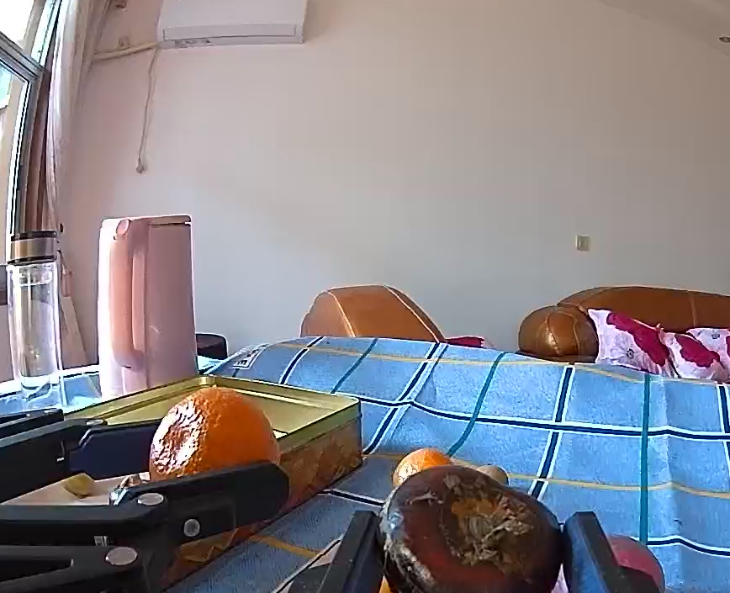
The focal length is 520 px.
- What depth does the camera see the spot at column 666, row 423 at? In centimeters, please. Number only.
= 37.7
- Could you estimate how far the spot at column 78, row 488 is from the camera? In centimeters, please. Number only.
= 31.3
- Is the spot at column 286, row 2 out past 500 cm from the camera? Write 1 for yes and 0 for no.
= 0
